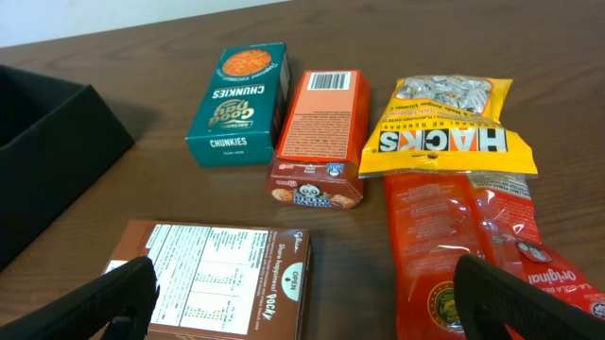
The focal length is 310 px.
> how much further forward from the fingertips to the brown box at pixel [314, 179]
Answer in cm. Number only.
13.6
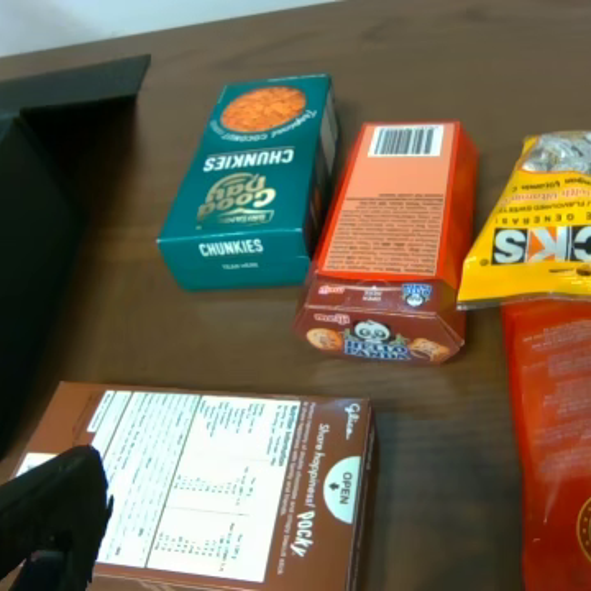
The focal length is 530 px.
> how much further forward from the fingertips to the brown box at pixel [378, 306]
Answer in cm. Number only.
13.8
